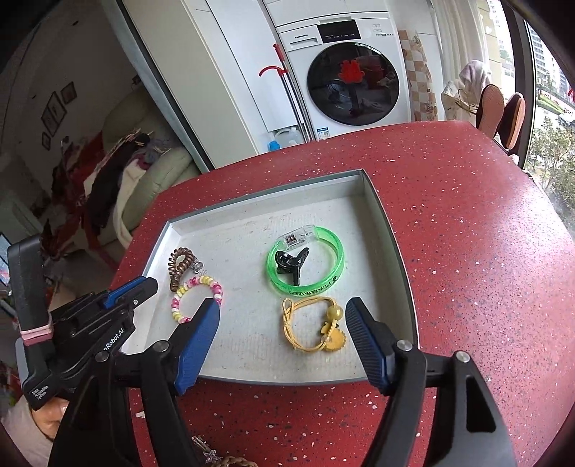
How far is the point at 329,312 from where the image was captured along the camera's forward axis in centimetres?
17.0

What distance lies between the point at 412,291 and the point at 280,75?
1.00m

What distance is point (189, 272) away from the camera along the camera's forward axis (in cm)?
26.6

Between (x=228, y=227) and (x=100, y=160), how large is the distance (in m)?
1.96

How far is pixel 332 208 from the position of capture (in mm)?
256

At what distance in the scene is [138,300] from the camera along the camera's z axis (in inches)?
6.78

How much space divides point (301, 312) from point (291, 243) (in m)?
0.07

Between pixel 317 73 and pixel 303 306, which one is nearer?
pixel 303 306

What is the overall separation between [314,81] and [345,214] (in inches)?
41.37

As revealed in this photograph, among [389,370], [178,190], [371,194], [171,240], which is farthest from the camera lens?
[178,190]

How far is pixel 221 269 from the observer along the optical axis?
0.828ft

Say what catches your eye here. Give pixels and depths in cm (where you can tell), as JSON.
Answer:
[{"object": "yellow cord bracelet", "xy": [312, 329]}, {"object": "shallow grey tray", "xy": [386, 231], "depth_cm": 17.8}, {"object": "translucent green bangle", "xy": [305, 266]}, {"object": "red tabletop", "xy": [467, 234], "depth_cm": 17.2}]

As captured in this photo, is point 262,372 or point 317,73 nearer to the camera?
point 262,372

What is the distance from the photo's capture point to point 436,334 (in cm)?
13.4

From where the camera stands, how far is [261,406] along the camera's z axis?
5.76 inches

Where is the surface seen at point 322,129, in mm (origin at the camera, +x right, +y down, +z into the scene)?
(238, -666, 1128)

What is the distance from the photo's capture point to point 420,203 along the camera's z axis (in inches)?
8.59

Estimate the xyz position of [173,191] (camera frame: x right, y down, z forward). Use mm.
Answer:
(-261, -131, 481)
